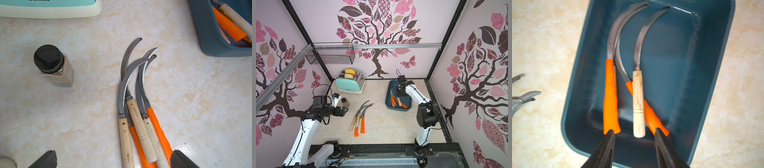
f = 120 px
State the distance between the gripper fingertips and the spice bottle at x=53, y=65.
Around 6.2 in, I'd say.
How far ahead of the fingertips is the topmost wooden handle at x=141, y=132, measured along the gripper's pointing direction?
Approx. 5.2 in.
Is the topmost wooden handle at x=141, y=132 positioned to the left or right of the gripper in this frame?
Right, as far as I can tell.
